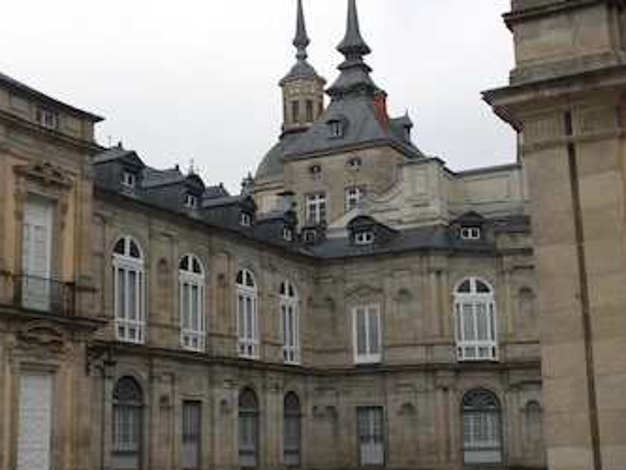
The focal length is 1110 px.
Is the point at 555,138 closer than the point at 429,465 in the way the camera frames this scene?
Yes

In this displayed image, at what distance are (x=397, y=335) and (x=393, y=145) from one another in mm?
13804

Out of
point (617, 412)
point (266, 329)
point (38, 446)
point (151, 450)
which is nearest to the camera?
point (617, 412)

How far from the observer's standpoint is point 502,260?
140 ft

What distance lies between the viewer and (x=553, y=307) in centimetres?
1174

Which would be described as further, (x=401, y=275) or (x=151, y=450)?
(x=401, y=275)

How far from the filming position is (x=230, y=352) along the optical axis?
3746cm

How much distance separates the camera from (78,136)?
27124mm

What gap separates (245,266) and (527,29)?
90.3 ft

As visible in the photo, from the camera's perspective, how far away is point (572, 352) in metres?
11.6

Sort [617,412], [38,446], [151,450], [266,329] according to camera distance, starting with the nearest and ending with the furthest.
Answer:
[617,412], [38,446], [151,450], [266,329]

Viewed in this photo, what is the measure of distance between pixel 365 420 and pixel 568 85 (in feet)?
105

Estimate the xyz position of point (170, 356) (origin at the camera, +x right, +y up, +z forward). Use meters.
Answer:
(-4.39, -3.74, 33.96)

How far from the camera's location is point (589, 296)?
38.2ft

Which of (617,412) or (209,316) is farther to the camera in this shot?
(209,316)

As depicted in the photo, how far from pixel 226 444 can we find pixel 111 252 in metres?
8.37

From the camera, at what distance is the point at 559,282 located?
463 inches

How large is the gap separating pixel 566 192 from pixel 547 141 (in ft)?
1.93

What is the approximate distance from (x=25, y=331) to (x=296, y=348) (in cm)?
1884

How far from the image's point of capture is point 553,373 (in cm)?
1161

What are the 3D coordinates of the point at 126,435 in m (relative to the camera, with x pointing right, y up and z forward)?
(-5.45, -5.88, 32.27)

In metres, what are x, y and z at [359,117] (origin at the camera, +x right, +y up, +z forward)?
(2.32, 5.87, 55.82)

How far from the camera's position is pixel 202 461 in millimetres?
35473
